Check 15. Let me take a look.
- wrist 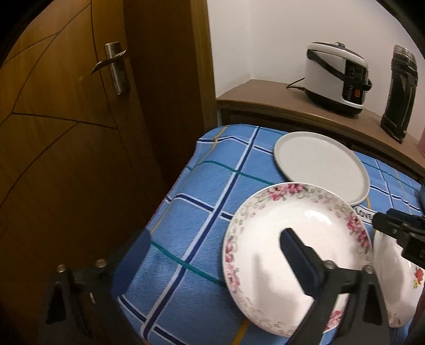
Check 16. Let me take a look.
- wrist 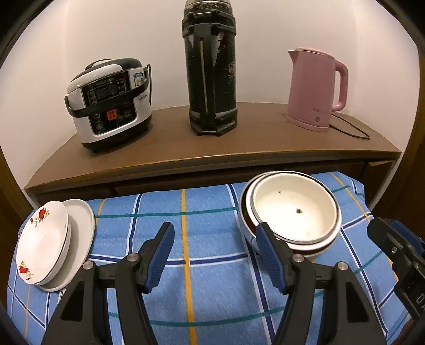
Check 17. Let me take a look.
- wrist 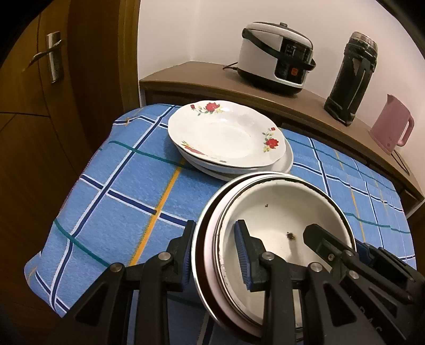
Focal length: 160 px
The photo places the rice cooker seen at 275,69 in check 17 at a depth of 31.4cm.
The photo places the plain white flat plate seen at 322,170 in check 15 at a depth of 24.0cm.
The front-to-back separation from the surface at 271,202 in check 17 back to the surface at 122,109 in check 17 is 19.4cm.
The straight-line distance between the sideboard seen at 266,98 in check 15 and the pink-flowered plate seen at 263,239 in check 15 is 38.0cm.
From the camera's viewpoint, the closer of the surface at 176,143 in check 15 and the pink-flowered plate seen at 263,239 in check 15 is the pink-flowered plate seen at 263,239 in check 15.
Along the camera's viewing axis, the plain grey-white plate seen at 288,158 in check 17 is 25.5cm out.
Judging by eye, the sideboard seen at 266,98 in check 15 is 39.0cm from the camera.
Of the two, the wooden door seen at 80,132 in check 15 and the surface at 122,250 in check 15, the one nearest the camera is the surface at 122,250 in check 15.
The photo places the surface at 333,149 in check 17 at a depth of 35.9cm.
